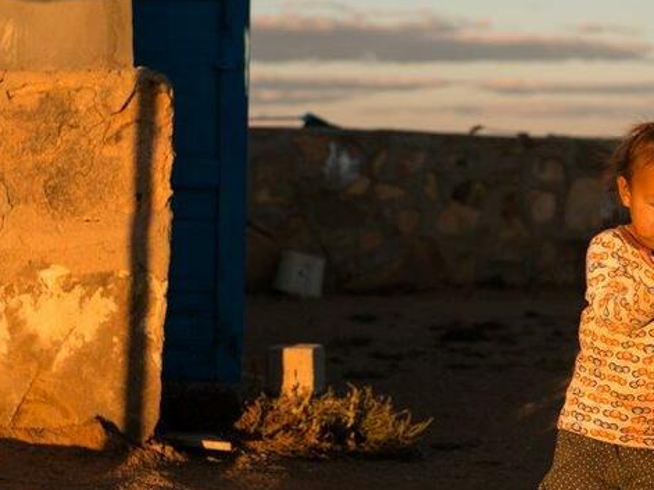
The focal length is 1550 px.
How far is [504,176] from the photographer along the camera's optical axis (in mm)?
13902

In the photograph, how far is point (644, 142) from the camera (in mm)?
4001

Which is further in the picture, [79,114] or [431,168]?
[431,168]

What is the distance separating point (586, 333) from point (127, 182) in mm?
2227

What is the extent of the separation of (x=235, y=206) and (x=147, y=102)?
2.07 meters

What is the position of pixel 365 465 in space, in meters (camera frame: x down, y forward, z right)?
(0.89, 6.24, 0.16)

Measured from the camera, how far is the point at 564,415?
415 centimetres

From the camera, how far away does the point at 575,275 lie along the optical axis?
1392cm

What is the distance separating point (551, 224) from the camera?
13894mm

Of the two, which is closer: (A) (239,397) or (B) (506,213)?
(A) (239,397)

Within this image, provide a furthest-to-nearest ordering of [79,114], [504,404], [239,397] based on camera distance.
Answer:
[504,404], [239,397], [79,114]

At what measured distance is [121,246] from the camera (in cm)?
577

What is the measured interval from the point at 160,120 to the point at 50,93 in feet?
1.36

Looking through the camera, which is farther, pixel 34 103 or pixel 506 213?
pixel 506 213

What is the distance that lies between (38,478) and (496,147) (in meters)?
9.16

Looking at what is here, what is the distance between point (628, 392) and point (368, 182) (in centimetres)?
949

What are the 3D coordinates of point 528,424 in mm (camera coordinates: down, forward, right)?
(897, 7737, 1008)

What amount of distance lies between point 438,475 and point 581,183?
320 inches

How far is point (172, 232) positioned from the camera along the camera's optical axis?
7865 millimetres

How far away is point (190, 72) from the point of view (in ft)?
25.8

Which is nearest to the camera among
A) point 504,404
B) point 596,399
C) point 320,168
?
point 596,399

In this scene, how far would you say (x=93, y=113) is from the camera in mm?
5799

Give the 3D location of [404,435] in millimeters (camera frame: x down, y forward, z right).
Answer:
(802, 6531, 328)
